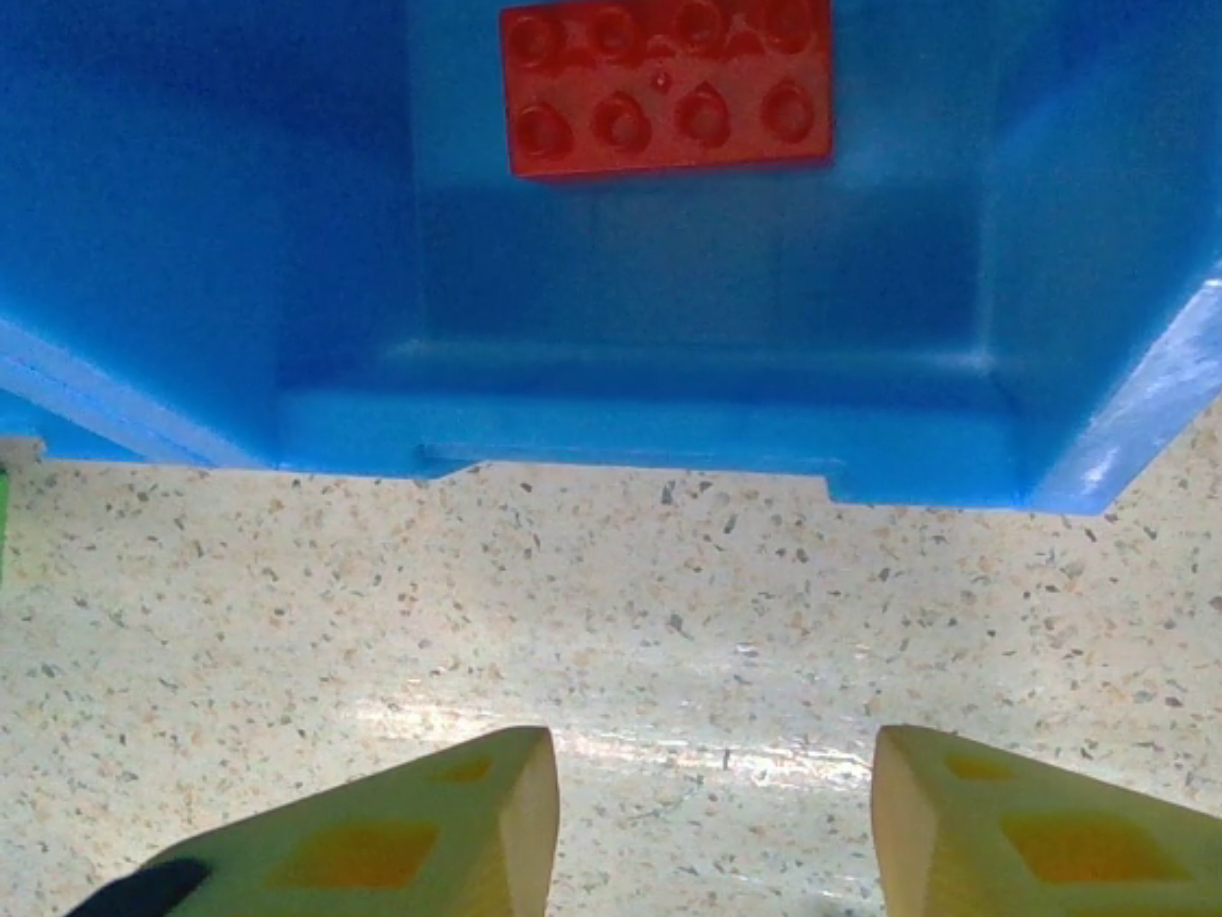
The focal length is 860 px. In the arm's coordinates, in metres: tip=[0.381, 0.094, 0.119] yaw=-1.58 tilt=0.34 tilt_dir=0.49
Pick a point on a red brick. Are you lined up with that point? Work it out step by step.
Red brick: at (665, 75)
Going straight down, the gripper lands at: (788, 530)
Offset right in the image ≈ -0.021 m
Offset up in the image ≈ 0.094 m
Image right, in the arm's axes = (cos(yaw), sin(yaw)) = (cos(-1.58), sin(-1.58)) = (-0.009, -1.000)
Image up, in the arm's axes = (-sin(yaw), cos(yaw)) = (1.000, -0.009)
Move = offset right × image right + offset up × image up = -0.021 × (-0.009, -1.000) + 0.094 × (1.000, -0.009) = (0.094, 0.020) m
Goal = tip + move = (0.381, 0.094) + (0.094, 0.020) = (0.475, 0.114) m
Distance to move = √(0.094² + 0.020²) = 0.096 m
Lined up (within 0.02 m)? 0.096 ≥ 0.02, so no
